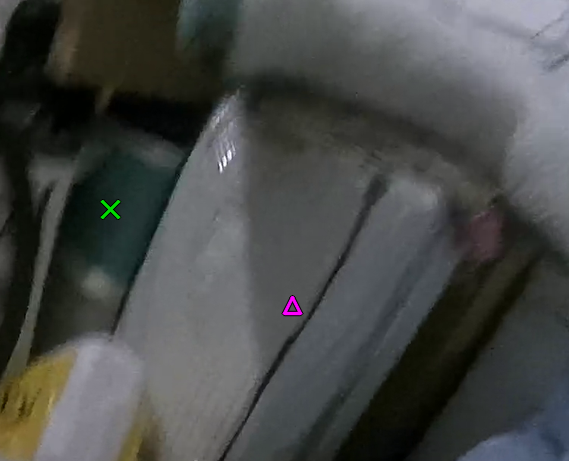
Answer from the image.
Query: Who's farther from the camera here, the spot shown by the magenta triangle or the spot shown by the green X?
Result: spot shown by the green X
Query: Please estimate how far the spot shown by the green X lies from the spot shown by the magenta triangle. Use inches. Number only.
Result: 18.8
